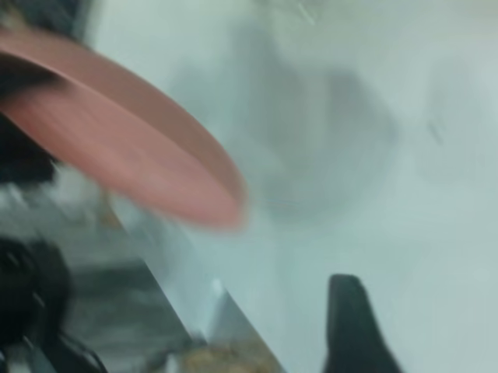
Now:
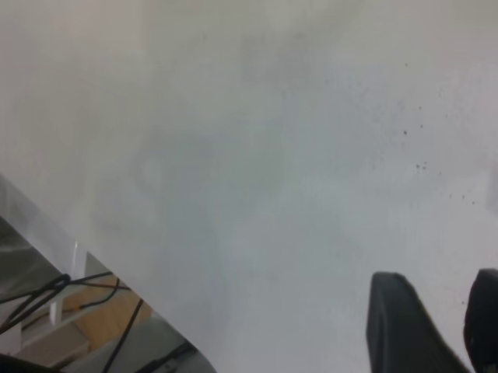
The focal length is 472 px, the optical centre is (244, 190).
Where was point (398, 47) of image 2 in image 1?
out of view
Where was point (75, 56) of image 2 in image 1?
[287, 167]
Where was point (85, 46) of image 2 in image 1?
[300, 161]
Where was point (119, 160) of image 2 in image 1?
[308, 263]
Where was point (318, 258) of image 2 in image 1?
out of view
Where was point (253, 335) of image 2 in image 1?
out of view
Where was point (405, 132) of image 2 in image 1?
out of view
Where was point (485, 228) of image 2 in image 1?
out of view
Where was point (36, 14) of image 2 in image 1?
[261, 128]
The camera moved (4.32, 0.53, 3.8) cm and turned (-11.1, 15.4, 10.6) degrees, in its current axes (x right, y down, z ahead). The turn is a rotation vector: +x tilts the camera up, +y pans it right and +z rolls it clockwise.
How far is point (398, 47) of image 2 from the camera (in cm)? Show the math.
Same point in image 1: out of view, so can't triangulate
Estimated depth ≈ 21.4 cm
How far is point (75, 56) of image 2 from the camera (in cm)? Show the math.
Same point in image 1: (287, 167)
Lens distortion: small
Without the rotation = (287, 167) rotated by (11.1, -15.4, -10.6) degrees = (145, 76)
Disparity in x = 145 - 75 = 70 px
Pixels from centre = 145 - 244 = -99 px
Depth = (focal length * move right - pixels from centre * move ahead) / disparity = (472 * 4.32 - (-99) * 3.8) / 70 = (2039.04 - (-376.2)) / 70 = 2415.24 / 70 = 34.5 cm
